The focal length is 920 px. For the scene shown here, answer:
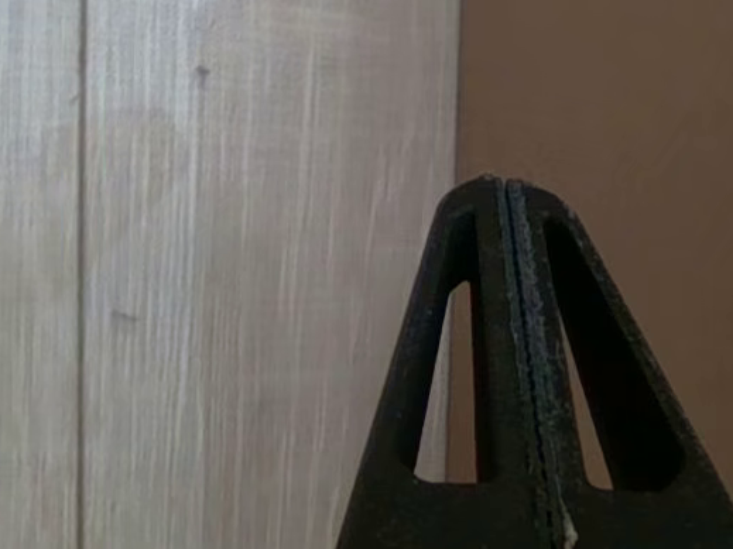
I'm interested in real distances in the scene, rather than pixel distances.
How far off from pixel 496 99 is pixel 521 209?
80 mm

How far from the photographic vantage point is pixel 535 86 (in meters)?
0.170

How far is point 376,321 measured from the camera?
0.198 m

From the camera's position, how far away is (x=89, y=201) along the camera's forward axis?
16.8cm

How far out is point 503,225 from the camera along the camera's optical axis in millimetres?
106

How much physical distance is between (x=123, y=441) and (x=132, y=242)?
39 millimetres

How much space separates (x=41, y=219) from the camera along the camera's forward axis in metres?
0.166

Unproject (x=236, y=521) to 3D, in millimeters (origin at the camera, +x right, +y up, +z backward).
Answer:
(-27, -51, -193)

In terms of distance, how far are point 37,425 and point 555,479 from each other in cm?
12.1

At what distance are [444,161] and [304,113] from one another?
0.110 ft

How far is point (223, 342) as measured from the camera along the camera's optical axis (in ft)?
0.605

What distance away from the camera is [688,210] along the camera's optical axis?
136mm

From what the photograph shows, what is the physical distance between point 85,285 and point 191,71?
0.044 m

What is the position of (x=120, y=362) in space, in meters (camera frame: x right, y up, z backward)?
(-0.046, -0.016, -0.177)

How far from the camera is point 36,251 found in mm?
166

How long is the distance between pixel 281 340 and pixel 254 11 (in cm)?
6.5

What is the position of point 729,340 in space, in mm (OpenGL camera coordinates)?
(53, -10, -131)

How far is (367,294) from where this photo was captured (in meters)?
0.196
